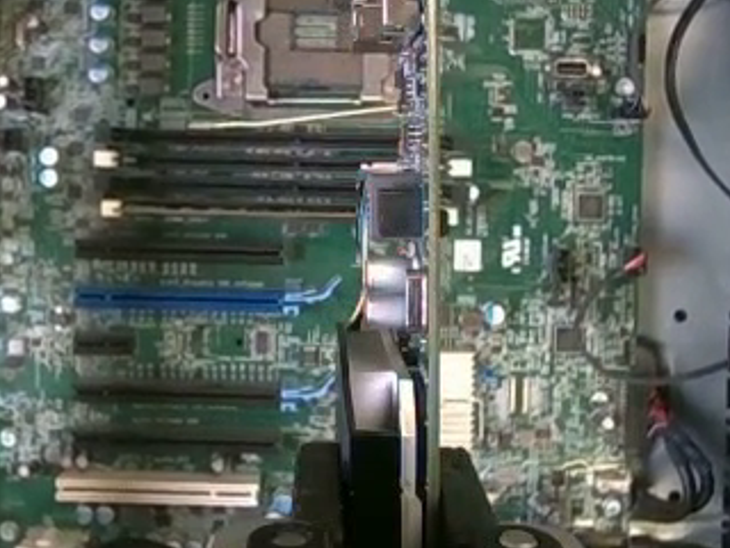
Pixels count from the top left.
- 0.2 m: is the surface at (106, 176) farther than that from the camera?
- Yes
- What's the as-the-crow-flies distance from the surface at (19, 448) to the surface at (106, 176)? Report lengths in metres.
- 0.125 m
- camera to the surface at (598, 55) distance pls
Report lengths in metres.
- 0.388 m
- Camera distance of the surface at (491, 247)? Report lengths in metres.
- 0.394 m
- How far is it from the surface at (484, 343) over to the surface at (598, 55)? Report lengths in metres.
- 0.134 m
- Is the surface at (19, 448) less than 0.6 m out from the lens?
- Yes
